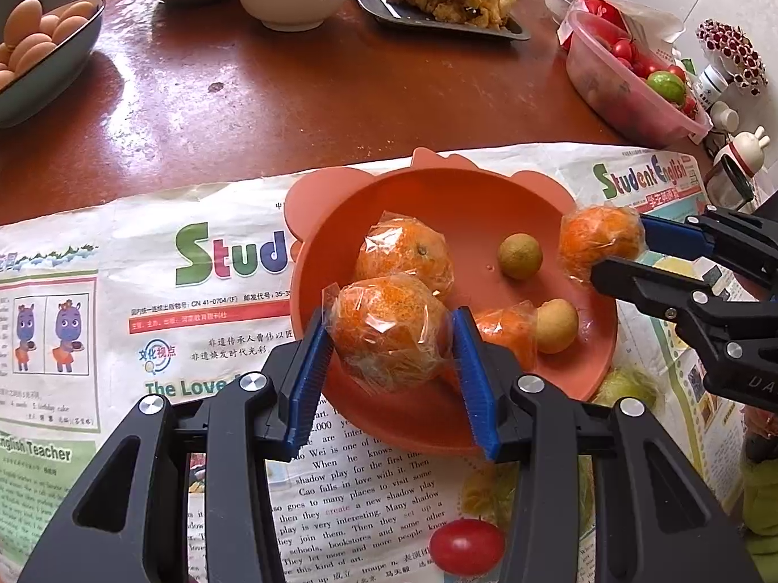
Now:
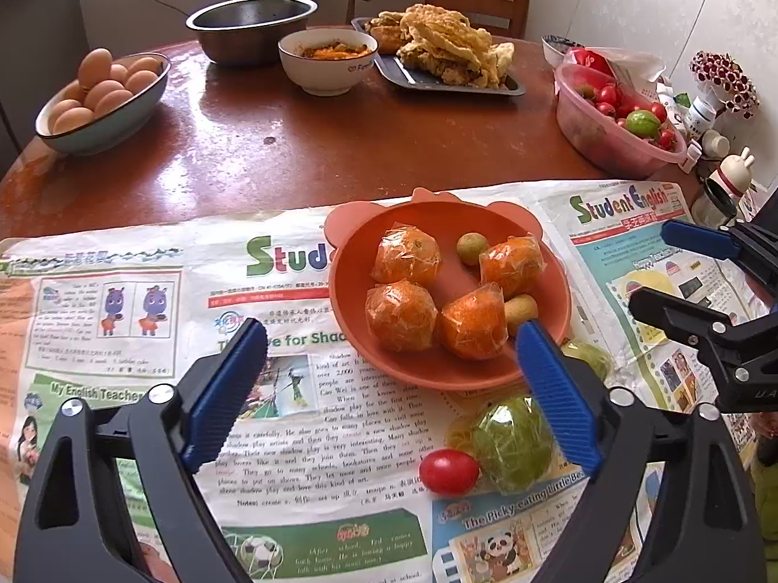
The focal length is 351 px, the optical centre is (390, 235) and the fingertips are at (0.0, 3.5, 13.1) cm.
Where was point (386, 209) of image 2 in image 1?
[374, 179]
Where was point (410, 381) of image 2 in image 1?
[411, 447]
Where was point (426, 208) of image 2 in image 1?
[432, 178]
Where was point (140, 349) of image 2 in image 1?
[57, 391]
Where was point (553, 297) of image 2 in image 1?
[596, 305]
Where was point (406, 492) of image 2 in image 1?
[411, 567]
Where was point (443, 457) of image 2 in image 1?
[461, 534]
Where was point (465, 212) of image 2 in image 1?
[485, 185]
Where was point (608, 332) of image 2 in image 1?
[641, 338]
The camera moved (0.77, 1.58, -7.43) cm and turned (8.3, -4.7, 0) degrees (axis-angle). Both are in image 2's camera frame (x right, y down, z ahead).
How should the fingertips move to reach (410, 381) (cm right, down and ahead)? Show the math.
In image 1: (411, 447)
Lens distortion: too large to triangulate
Depth: about 16.6 cm
Right of the camera: about 1.0 cm
Down from the camera: about 7.4 cm
Offset = (right, down, depth) - fingertips = (1.0, 7.4, 16.6) - (0.0, 3.5, 13.1) = (1.0, 3.9, 3.5) cm
Is that point where the fingertips would close? no
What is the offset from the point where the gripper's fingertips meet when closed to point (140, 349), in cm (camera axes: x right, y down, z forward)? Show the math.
In image 1: (57, 391)
Lens distortion: too large to triangulate
Depth: about 17.0 cm
Right of the camera: about -15.7 cm
Down from the camera: about 7.2 cm
Offset = (right, down, depth) - fingertips = (-15.7, 7.2, 17.0) - (0.0, 3.5, 13.1) = (-15.7, 3.7, 3.9) cm
Is that point where the fingertips would close? no
